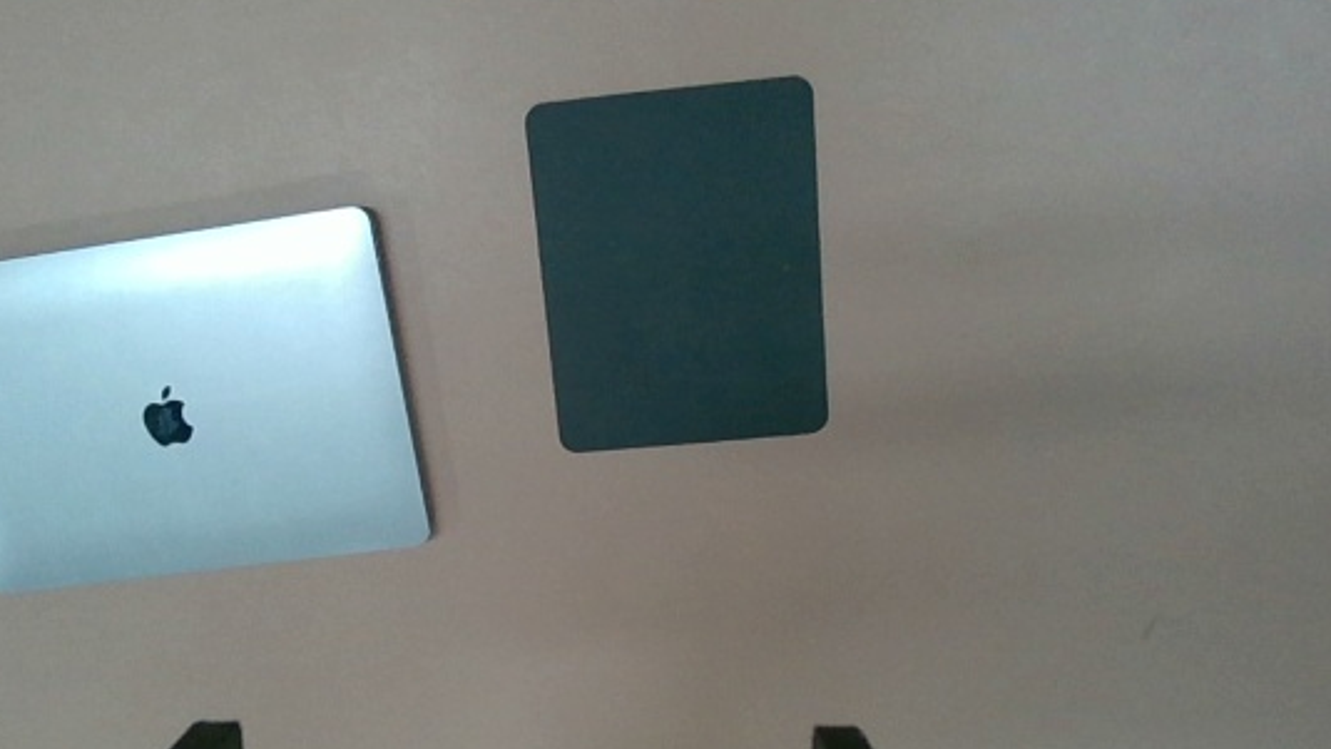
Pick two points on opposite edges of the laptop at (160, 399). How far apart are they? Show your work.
Actual size ≈ 21.2 cm
Opposite edges: (136, 242), (187, 571)
Size in the image = sqrt((187 - 136)^2 + (571 - 242)^2) = 333 px
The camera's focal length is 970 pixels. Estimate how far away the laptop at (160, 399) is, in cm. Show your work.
Depth = focal length * actual size / size in the image = 970 * 21.2 / 333 = 61.8 cm
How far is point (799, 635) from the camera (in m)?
0.62
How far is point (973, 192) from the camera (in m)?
0.55
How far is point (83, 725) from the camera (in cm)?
66.5
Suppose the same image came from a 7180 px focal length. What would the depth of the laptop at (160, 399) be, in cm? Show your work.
Depth = focal length * actual size / size in the image = 7180 * 21.2 / 333 = 457.1 cm
